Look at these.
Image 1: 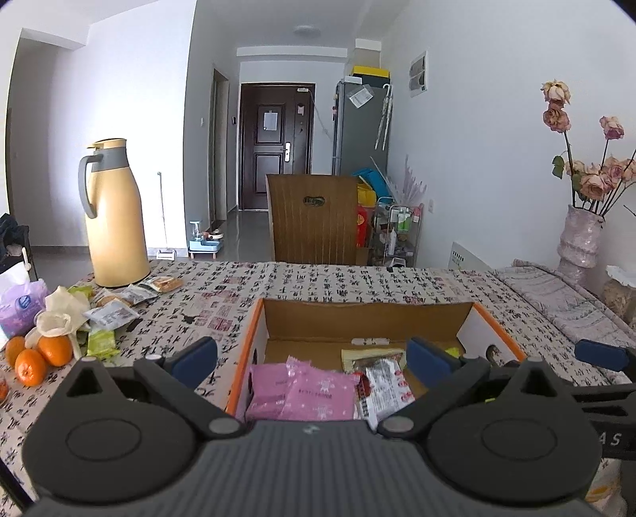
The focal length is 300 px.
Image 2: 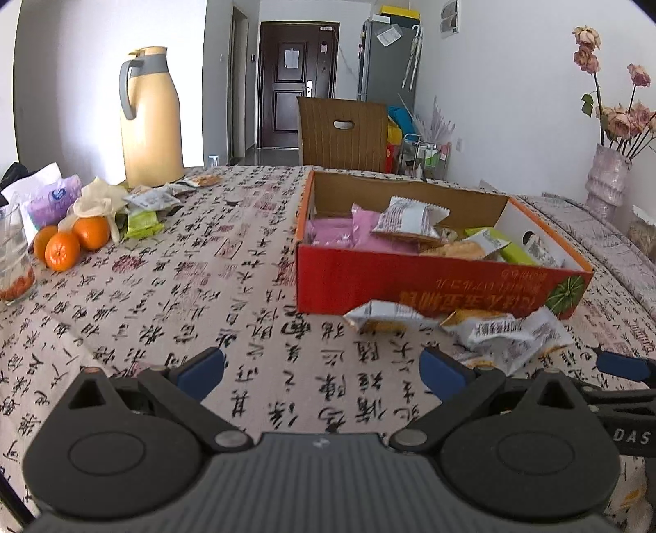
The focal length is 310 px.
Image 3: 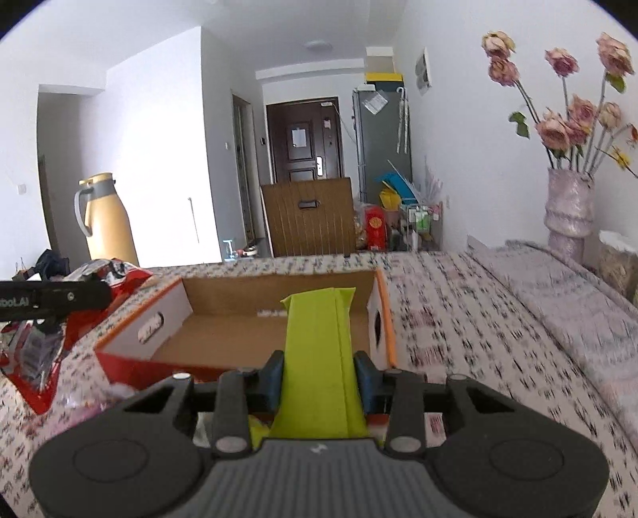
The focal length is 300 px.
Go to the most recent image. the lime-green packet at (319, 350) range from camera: 13.2 cm
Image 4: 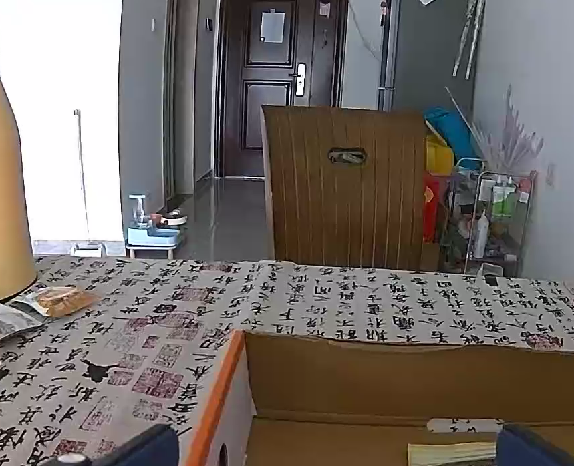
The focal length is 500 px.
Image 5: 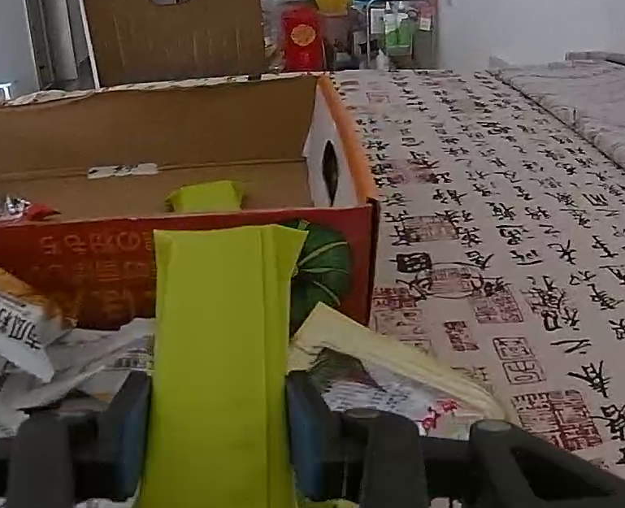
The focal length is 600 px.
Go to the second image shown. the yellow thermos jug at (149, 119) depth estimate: 48.3 cm
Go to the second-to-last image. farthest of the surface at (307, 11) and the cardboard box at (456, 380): The surface at (307, 11)
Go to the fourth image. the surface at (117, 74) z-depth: 249.1 cm
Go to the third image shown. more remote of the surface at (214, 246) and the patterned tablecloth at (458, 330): The surface at (214, 246)
